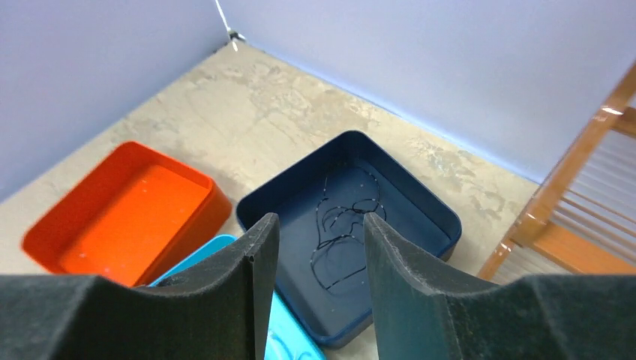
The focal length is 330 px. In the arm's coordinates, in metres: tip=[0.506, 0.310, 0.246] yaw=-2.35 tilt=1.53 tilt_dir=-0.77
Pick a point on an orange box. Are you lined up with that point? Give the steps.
Orange box: pixel (146, 208)
Going straight down, the gripper lands at: (356, 330)
Gap right in the picture ~ -0.286 m
Gap up in the picture ~ 0.169 m
Picture right, in the arm's axes = (cos(yaw), sin(yaw)) = (cos(-2.35), sin(-2.35)) = (-0.703, -0.711)
Picture up, in the arm's axes = (-sin(yaw), cos(yaw)) = (0.711, -0.703)
Move = gap right * picture right + gap up * picture up = -0.286 * (-0.703, -0.711) + 0.169 * (0.711, -0.703) = (0.321, 0.085) m
New position = tip + move = (0.506, 0.310) + (0.321, 0.085) = (0.827, 0.395) m
Length of the move = sqrt(0.321**2 + 0.085**2) = 0.332 m
Lined up (within 0.02 m)? 0.332 >= 0.02, so no
